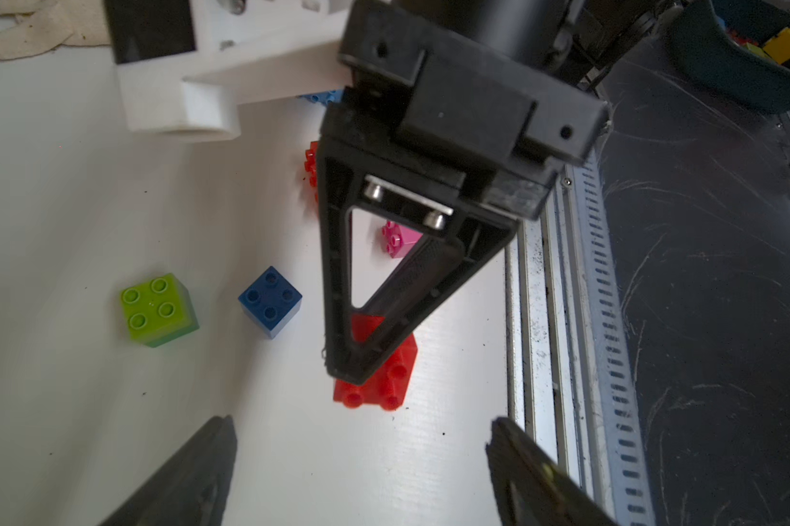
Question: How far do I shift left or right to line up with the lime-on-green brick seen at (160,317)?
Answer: My estimate is 12.7 centimetres to the left.

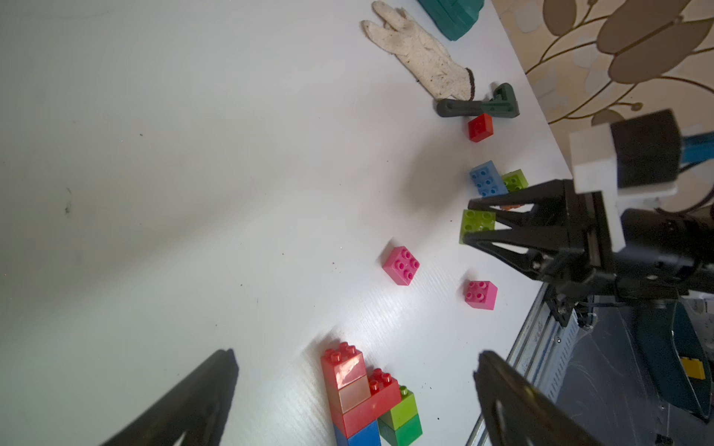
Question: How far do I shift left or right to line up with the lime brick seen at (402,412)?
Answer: My estimate is 4.6 centimetres to the right.

